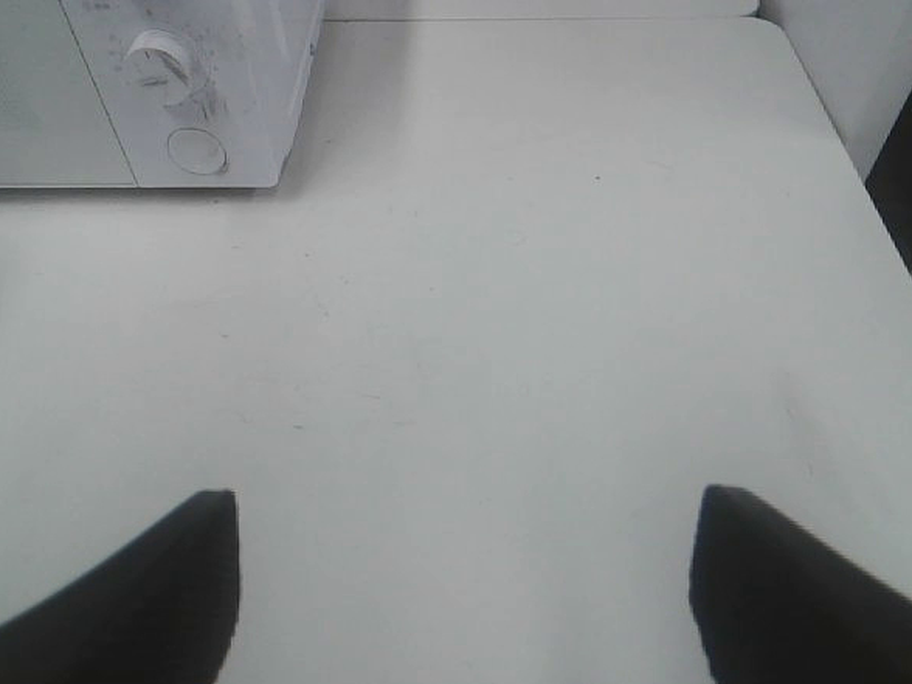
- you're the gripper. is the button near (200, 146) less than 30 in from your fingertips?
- Yes.
